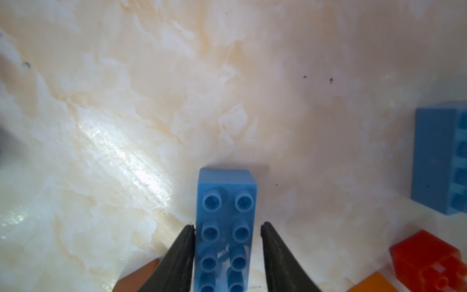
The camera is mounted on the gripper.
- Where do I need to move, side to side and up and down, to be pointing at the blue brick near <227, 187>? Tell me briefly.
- The offset is 1 mm to the left and 31 mm up.
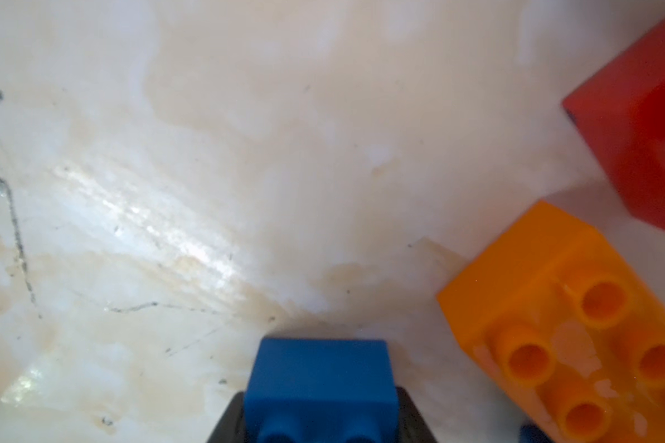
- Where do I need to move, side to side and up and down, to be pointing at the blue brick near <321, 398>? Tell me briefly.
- The offset is 1 mm to the left and 20 mm up.
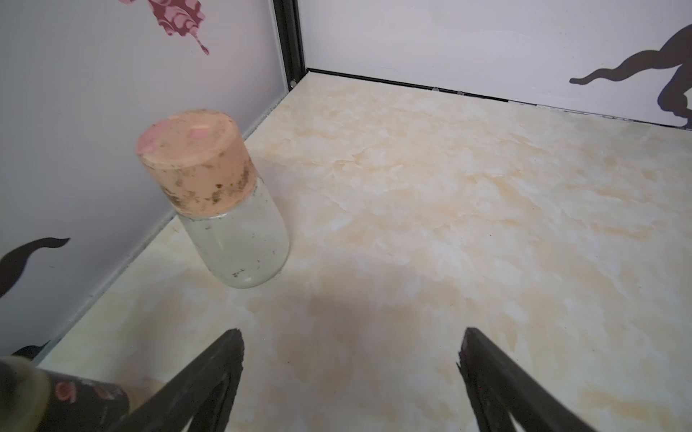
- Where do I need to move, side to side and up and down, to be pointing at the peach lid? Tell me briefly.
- The offset is 76 mm to the left and 56 mm up.
